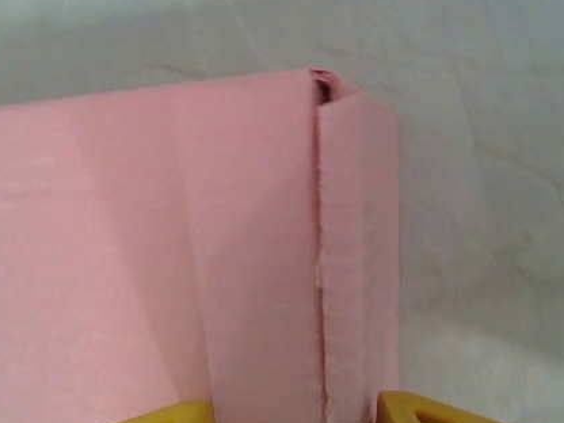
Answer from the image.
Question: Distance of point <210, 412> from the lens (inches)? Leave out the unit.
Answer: 3.5

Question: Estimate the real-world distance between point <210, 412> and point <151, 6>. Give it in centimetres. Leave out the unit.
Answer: 9.9

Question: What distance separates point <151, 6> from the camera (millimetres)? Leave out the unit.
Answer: 134

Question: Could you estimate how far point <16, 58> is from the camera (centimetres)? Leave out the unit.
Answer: 15.2

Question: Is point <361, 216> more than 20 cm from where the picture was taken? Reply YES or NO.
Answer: NO

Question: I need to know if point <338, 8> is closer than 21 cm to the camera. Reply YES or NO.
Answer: YES

